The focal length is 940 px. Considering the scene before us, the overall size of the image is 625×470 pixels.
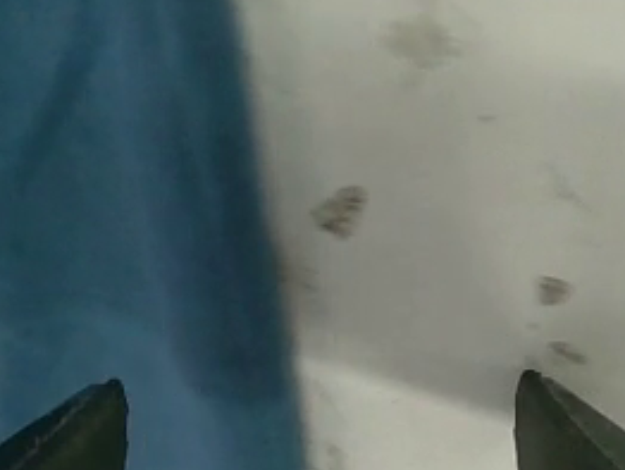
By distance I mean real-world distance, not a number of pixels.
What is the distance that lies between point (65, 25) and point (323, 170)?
44 mm

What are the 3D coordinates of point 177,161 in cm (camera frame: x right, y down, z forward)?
(-2.1, -1.1, 14.6)

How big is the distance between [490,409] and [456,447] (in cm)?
1.2

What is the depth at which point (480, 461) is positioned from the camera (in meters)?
0.162

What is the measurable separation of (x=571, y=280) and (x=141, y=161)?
0.224ft

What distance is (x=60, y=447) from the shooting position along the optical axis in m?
0.112

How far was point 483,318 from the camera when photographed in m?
0.144

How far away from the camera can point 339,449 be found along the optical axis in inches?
6.87

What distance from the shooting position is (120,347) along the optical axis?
17.8cm

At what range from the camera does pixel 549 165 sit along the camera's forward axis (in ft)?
0.411

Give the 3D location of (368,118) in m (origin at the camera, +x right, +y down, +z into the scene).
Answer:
(0.008, -0.016, 0.132)

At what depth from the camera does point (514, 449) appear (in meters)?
0.157

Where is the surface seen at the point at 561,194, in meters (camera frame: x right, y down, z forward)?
(0.034, -0.005, 0.127)

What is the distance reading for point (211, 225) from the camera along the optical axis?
150 mm

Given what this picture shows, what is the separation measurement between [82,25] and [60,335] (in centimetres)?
6.9

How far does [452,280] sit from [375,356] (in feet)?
0.076

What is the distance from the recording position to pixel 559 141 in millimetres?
123

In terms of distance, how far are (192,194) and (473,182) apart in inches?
1.76
